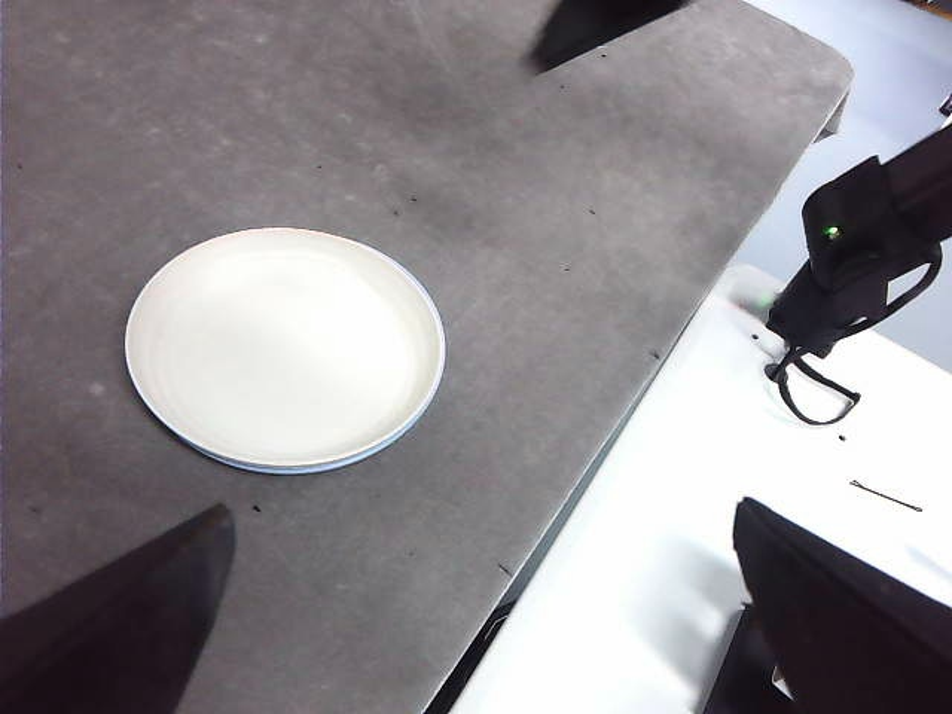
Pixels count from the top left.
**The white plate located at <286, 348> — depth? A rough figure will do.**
Approximately 49 centimeters.

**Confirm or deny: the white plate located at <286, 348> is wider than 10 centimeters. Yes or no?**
yes

